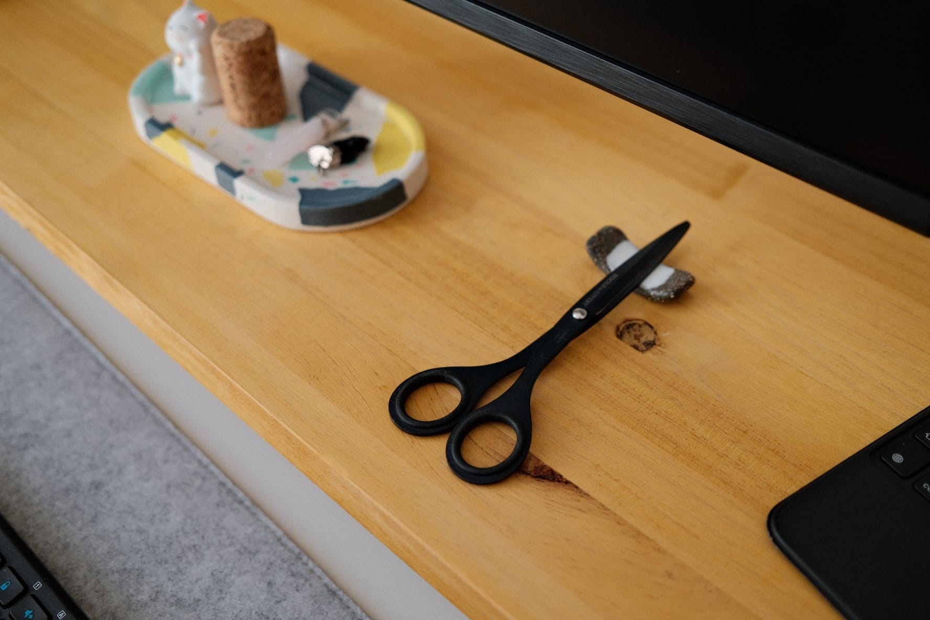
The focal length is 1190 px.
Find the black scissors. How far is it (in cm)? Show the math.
Pixel: (527, 376)
Opposite edges: (413, 434), (689, 225)
Apparent span = sqrt((689 - 413)^2 + (434 - 225)^2) = 346 px
Physical span: about 14.8 cm
Distance = focal length * physical span / apparent span = 1190 * 14.8 / 346 = 50.9 cm
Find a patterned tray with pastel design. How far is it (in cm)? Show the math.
Pixel: (294, 177)
Opposite edges: (132, 115), (425, 177)
Apparent span = sqrt((425 - 132)^2 + (177 - 115)^2) = 299 px
Physical span: about 15.0 cm
Distance = focal length * physical span / apparent span = 1190 * 15.0 / 299 = 59.7 cm
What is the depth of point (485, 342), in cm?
53.1
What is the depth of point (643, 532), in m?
0.47
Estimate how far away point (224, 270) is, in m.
0.56
